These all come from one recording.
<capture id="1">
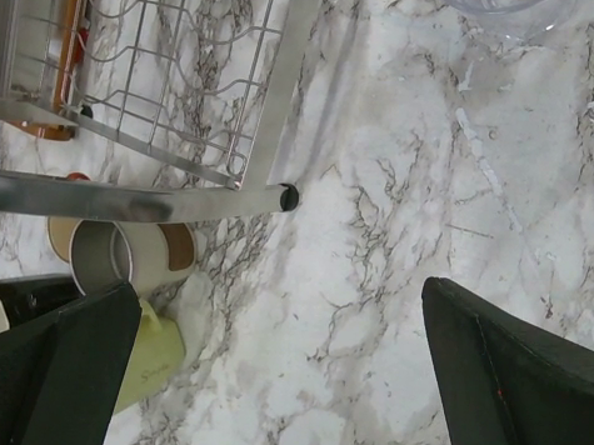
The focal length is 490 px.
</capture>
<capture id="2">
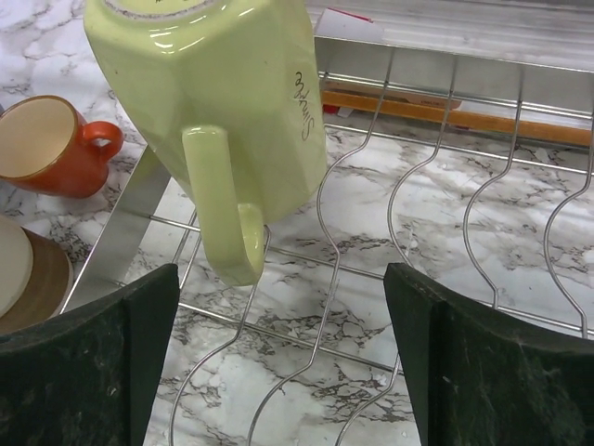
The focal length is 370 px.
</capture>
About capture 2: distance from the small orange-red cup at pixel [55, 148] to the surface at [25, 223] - 0.086 meters
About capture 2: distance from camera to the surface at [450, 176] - 0.247 meters
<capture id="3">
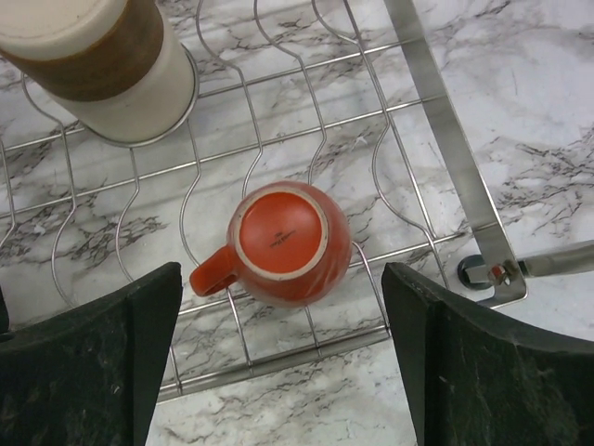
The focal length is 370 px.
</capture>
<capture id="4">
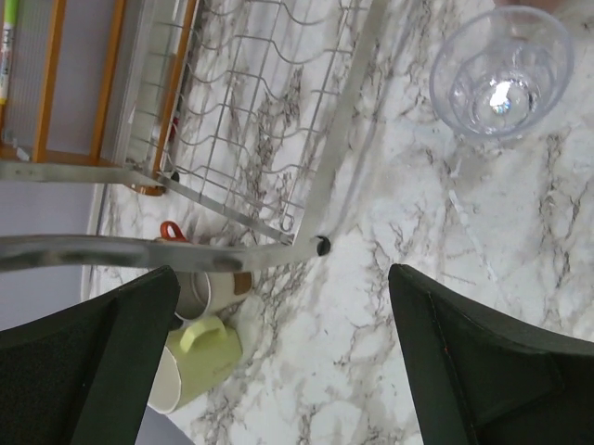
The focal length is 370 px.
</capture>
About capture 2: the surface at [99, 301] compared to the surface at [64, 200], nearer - the surface at [99, 301]
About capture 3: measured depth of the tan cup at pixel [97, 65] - 0.150 meters
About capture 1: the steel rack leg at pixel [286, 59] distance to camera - 0.313 meters
